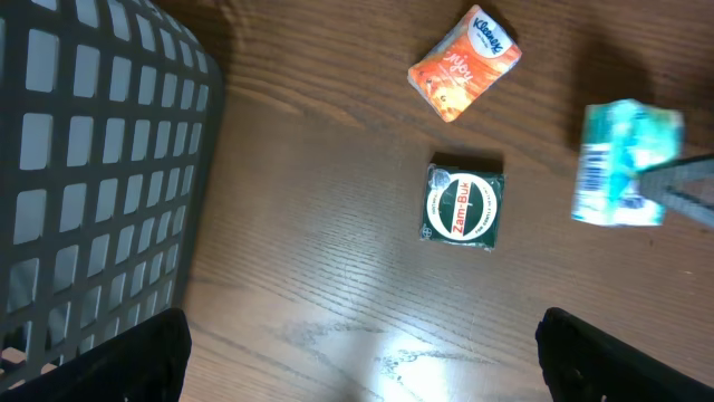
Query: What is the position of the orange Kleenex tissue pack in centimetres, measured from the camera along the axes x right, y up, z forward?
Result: (8.6, 10.8, 27.0)
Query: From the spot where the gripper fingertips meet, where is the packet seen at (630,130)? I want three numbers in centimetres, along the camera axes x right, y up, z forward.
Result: (16.7, 7.7, 12.5)
